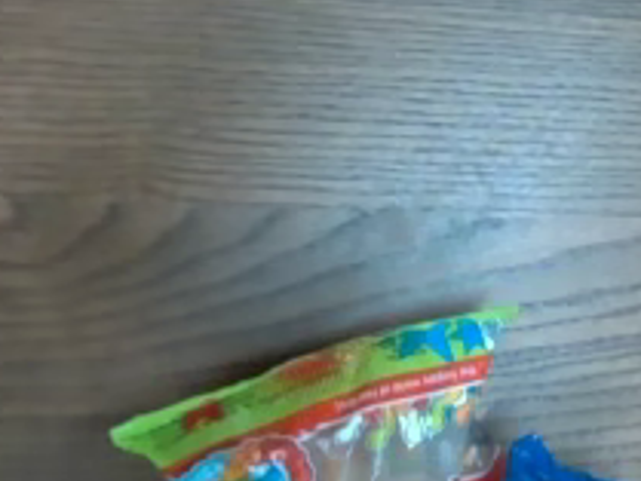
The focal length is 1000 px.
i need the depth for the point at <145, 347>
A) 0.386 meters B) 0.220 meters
A
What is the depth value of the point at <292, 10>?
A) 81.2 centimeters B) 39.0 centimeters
B
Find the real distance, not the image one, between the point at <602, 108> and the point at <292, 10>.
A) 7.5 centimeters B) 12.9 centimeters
B
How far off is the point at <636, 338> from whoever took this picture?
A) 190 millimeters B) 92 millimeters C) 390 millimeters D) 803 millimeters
C
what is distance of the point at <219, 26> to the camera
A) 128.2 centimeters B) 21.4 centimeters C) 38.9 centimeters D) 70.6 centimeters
C
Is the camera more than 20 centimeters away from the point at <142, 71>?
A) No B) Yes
B
